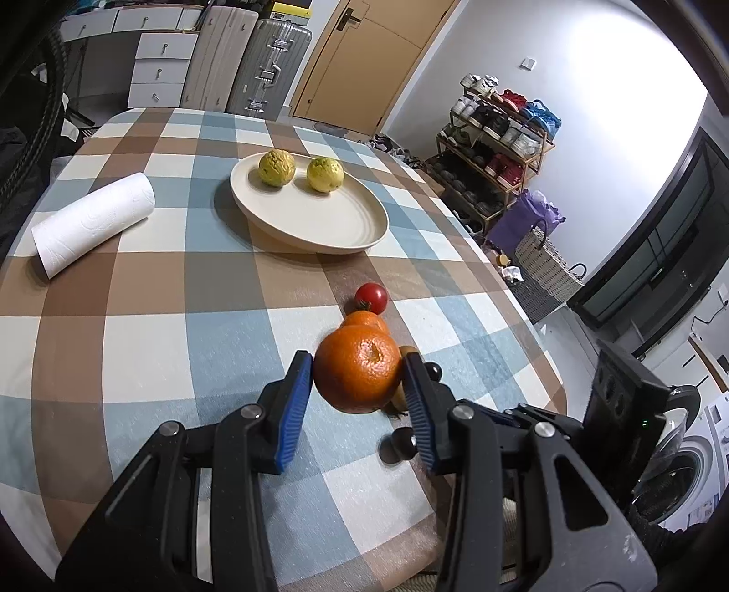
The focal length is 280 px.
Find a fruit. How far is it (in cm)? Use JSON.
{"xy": [355, 360], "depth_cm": 10.9}
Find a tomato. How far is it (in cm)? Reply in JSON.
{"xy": [370, 297], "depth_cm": 27.1}
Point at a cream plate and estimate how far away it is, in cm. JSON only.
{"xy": [345, 221], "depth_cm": 38.6}
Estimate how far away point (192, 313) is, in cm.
20.0
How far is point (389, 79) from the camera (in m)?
2.364
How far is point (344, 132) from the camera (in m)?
2.554
